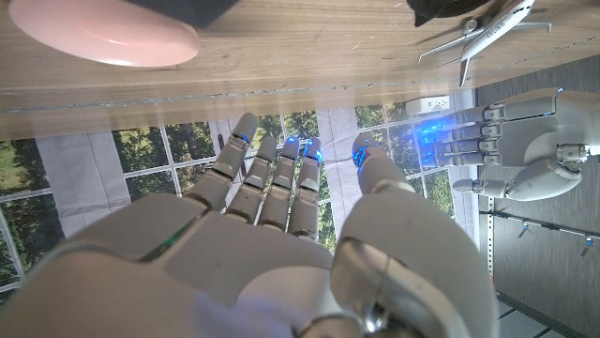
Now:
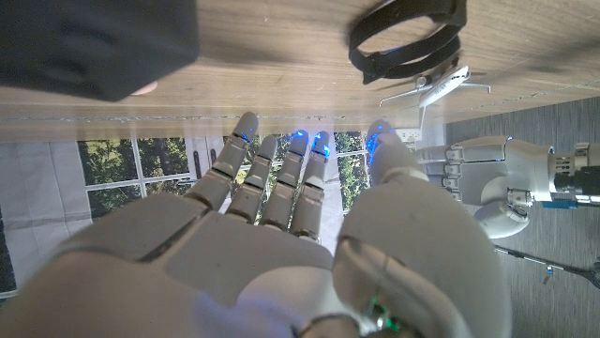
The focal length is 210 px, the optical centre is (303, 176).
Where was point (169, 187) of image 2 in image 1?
[198, 171]
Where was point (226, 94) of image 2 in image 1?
[259, 61]
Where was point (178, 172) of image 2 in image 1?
[205, 156]
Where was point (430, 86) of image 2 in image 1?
[481, 30]
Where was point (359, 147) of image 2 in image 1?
[381, 121]
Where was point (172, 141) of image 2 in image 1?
[197, 126]
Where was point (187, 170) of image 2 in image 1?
[214, 153]
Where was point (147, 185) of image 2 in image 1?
[178, 170]
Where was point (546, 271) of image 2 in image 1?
[584, 243]
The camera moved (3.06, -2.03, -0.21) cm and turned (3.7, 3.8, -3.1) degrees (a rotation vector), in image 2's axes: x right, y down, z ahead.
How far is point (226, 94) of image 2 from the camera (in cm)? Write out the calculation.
Same point in image 1: (259, 61)
Lens distortion: small, but non-square pixels can throw off triangulation
Estimated depth: about 25.3 cm
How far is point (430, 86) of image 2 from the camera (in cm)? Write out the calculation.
Same point in image 1: (481, 30)
Lens distortion: small, but non-square pixels can throw off triangulation
Estimated depth: about 24.2 cm
